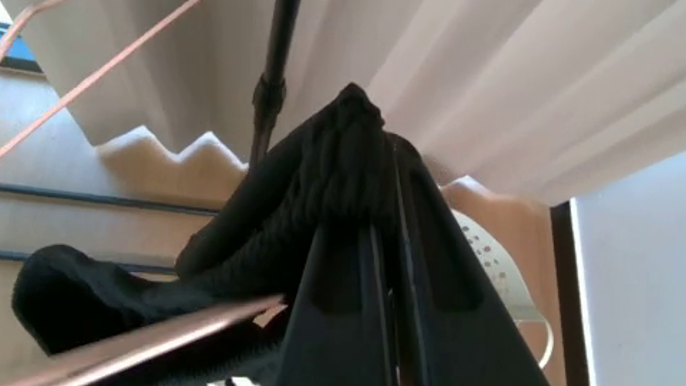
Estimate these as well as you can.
> What's the distance from my viewpoint to the spot at pixel (396, 102)? Use centimetres. Round it.
The spot at pixel (396, 102) sits about 101 centimeters away.
> What's the camera depth reading for the spot at pixel (236, 2)? Use centimetres. Round it.
It's 73 centimeters away.
> Tell me which of the spot at pixel (620, 360) and the spot at pixel (463, 187) is more distant from the lens.
I think the spot at pixel (463, 187).
> Work out how far the spot at pixel (230, 167) is from the camera's viewpoint. Use centimetres. Round it.
It's about 132 centimeters away.
> For this image, determine the depth of the spot at pixel (3, 212). Use centimetres. Round it.
It's 114 centimeters away.
> How far does the spot at pixel (3, 212) sit from the spot at pixel (396, 102)? Use centimetres. Round it.
It comes to 99 centimeters.
